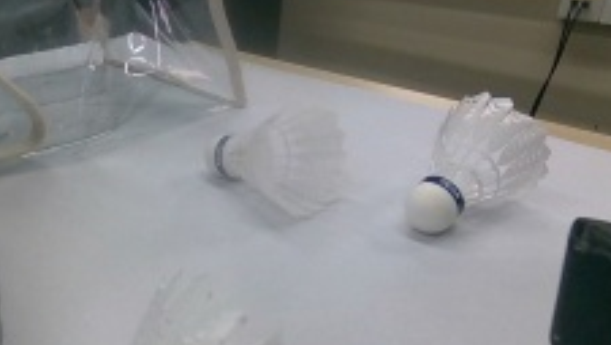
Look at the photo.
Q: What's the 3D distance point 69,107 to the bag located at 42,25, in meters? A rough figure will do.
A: 0.10
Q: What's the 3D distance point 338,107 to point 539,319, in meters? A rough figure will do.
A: 0.27
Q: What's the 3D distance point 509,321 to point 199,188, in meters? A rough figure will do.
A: 0.18
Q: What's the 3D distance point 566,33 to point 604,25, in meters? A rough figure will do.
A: 0.07
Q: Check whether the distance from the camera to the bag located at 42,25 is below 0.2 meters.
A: No.
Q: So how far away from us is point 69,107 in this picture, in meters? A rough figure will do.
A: 0.41
